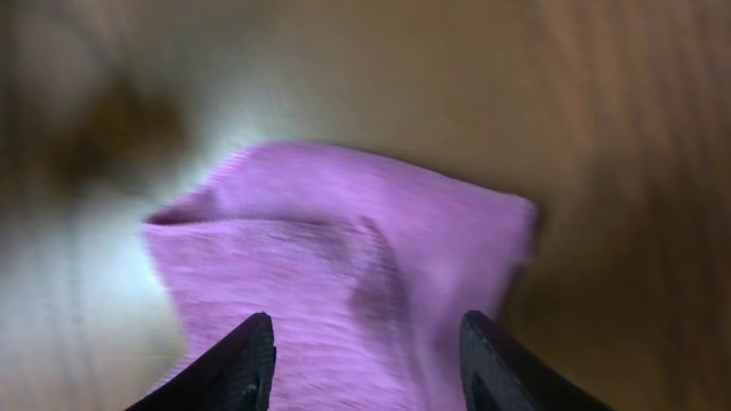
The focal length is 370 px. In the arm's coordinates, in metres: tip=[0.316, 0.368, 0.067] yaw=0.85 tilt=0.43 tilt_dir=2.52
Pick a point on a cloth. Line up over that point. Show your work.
Cloth: pixel (326, 235)
Where the gripper would land: (370, 279)
Gap right in the image ≈ -0.021 m
Gap up in the image ≈ 0.020 m
Image right, in the arm's axes = (cos(yaw), sin(yaw)) = (cos(0.85), sin(0.85)) = (0.660, 0.751)
Image up, in the arm's axes = (-sin(yaw), cos(yaw)) = (-0.751, 0.660)
Move = gap right * image right + gap up * image up = -0.021 * (0.660, 0.751) + 0.020 * (-0.751, 0.660) = (-0.029, -0.003) m
Goal = tip + move = (0.316, 0.368) + (-0.029, -0.003) = (0.287, 0.365) m
Length of the move = sqrt((-0.029)^2 + (-0.003)^2) = 0.029 m
Lined up before moving (within 0.02 m)? 0.029 >= 0.02, so no
